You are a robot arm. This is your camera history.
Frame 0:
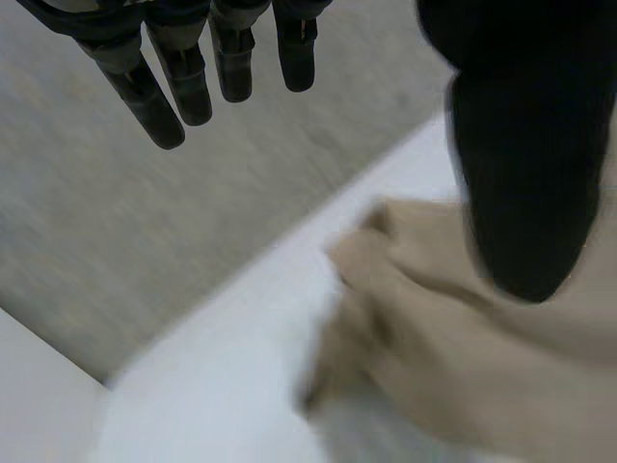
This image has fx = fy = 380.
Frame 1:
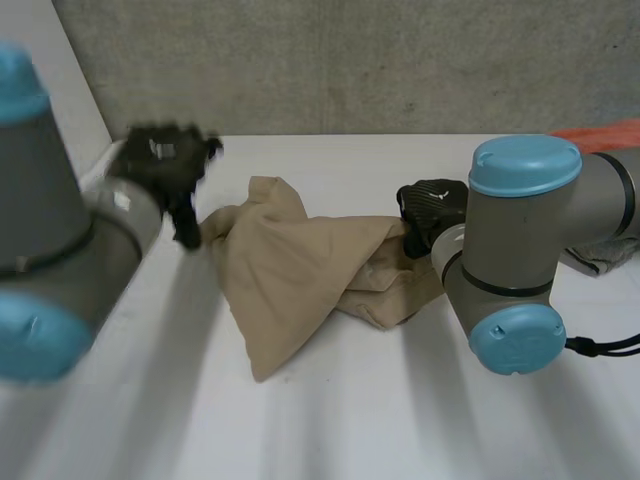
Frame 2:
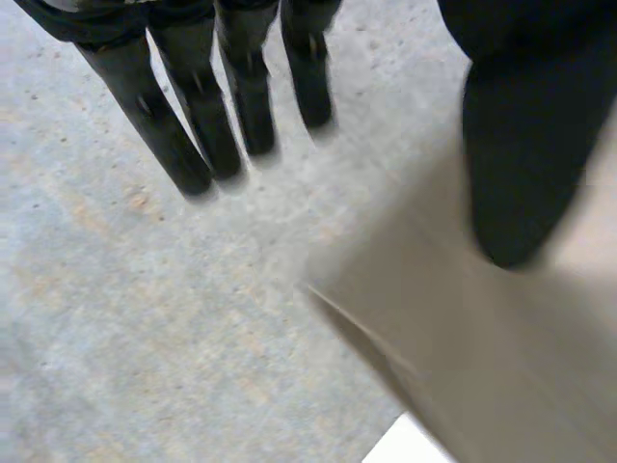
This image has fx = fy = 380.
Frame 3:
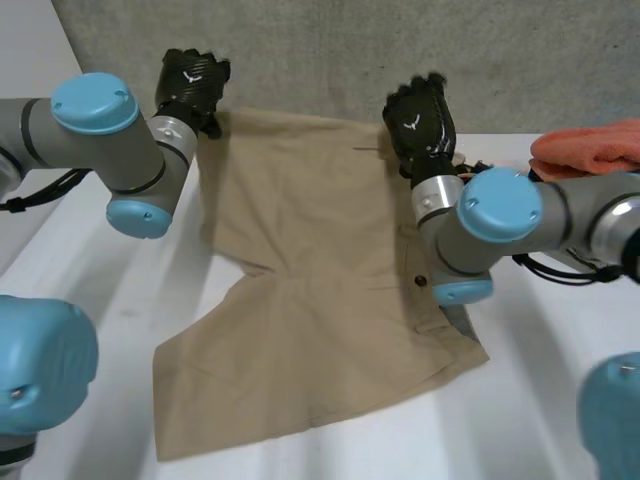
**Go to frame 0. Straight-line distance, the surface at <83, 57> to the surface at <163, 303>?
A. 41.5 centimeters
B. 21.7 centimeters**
A.

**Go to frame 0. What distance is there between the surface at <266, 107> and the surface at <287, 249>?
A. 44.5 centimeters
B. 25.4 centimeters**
B.

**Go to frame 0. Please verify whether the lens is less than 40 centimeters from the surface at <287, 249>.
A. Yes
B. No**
B.

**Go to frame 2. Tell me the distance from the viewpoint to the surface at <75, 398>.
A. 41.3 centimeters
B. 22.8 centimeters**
A.

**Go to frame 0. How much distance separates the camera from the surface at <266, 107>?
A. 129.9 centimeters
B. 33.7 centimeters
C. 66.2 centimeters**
C.

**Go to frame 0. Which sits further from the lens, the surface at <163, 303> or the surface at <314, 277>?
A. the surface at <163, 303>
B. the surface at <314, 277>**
A.

